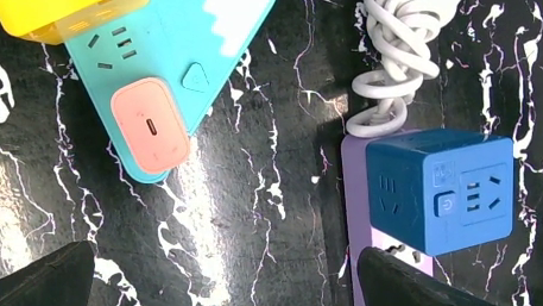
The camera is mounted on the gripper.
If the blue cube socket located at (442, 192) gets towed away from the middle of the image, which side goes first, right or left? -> right
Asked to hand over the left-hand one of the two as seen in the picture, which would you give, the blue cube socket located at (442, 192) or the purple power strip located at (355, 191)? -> the purple power strip
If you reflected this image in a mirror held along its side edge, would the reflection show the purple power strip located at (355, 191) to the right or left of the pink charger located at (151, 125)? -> left
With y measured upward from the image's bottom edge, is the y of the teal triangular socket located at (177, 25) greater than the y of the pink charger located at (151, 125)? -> yes
